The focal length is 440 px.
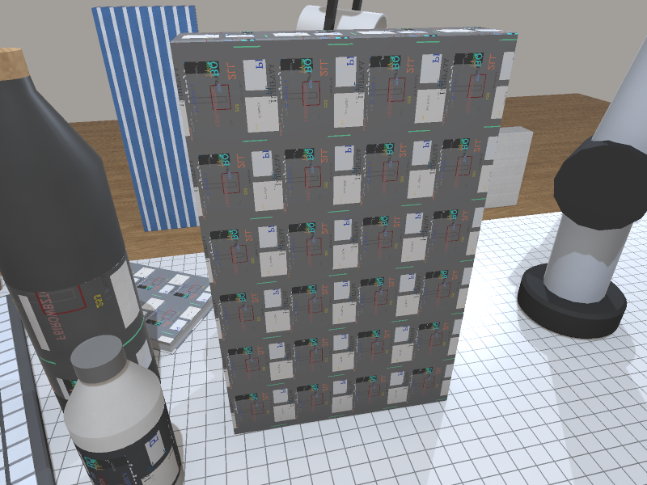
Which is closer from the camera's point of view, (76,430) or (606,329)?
(76,430)

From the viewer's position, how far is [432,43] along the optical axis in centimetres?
25.6

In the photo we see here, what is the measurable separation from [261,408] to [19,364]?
26.5 cm

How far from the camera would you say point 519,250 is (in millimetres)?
662

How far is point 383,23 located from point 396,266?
0.403 m

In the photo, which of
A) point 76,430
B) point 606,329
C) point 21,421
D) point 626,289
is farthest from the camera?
point 626,289

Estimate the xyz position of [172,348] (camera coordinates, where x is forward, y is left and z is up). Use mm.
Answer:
(480, 164, -116)

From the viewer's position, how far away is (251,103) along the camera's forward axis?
255 millimetres

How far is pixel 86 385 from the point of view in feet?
0.909

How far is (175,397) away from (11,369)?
6.66 inches

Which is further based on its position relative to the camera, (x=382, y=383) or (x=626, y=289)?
(x=626, y=289)

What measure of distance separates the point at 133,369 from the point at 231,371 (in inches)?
3.21

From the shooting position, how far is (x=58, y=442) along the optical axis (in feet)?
1.267

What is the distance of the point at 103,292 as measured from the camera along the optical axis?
1.119 feet

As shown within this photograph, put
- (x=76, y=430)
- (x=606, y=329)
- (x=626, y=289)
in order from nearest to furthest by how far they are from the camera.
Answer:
(x=76, y=430) → (x=606, y=329) → (x=626, y=289)

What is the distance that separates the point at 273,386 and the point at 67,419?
0.151 metres

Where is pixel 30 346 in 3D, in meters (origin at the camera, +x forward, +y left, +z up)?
(0.491, 0.327, -0.116)

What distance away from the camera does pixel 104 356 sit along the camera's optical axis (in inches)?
10.84

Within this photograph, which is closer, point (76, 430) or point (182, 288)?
point (76, 430)

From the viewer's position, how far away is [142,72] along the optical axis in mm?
2022

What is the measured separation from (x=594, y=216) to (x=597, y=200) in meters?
0.016

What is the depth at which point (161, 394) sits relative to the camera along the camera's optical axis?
309 mm

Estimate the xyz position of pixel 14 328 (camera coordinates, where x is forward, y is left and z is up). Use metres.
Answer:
(0.496, 0.347, -0.097)
